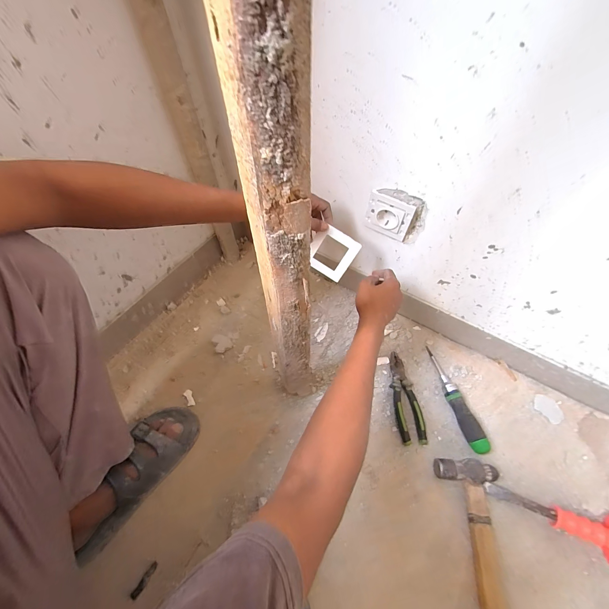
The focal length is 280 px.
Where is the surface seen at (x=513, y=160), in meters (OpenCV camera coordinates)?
(0.265, -0.183, 0.353)

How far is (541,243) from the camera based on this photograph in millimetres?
404

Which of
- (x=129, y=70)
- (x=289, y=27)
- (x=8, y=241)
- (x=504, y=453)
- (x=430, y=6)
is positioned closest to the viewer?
(x=289, y=27)

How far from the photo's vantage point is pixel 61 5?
34.4 cm

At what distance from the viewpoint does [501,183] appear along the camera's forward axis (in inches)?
14.90

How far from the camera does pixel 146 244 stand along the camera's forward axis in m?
0.59

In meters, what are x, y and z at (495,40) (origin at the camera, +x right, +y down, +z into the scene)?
(0.198, -0.274, 0.288)

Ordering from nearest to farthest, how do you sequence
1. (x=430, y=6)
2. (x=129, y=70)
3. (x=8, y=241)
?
(x=8, y=241) < (x=430, y=6) < (x=129, y=70)

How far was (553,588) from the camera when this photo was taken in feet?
1.42

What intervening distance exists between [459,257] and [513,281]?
9.3 centimetres

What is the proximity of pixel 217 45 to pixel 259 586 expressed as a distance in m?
0.33

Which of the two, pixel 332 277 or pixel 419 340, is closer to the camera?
pixel 332 277

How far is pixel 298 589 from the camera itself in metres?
0.20

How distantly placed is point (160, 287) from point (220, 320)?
0.16 m

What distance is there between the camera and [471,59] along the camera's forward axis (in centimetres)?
30.6

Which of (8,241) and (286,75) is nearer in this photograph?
(286,75)

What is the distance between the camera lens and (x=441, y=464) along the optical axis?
0.51 m

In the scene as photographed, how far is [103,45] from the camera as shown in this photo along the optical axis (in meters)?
0.39

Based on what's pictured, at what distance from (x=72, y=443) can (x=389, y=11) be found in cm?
64.6

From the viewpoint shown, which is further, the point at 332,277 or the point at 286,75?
the point at 332,277

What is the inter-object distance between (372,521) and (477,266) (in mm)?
483

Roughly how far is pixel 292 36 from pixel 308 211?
104 millimetres

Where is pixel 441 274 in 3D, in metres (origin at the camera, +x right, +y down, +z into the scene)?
(0.269, -0.059, 0.546)
